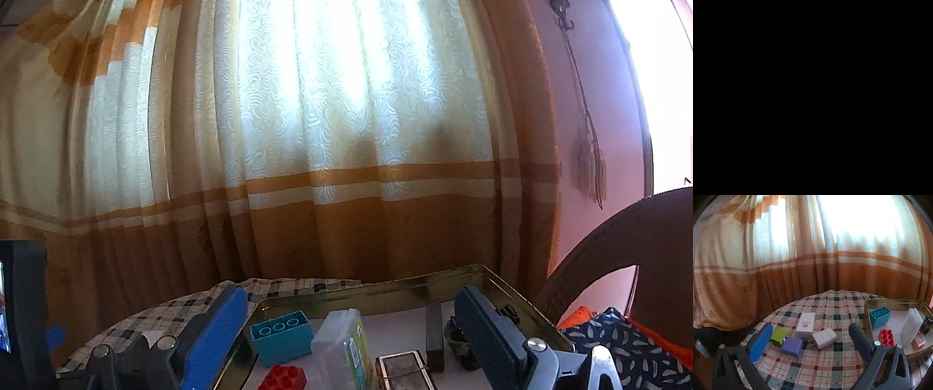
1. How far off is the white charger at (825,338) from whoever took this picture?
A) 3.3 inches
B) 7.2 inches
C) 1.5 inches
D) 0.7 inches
B) 7.2 inches
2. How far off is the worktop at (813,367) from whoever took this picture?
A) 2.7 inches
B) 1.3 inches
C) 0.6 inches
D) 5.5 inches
D) 5.5 inches
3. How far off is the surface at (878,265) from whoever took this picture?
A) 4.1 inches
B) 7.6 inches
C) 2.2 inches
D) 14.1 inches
D) 14.1 inches
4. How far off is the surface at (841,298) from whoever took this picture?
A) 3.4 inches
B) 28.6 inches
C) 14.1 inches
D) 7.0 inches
C) 14.1 inches
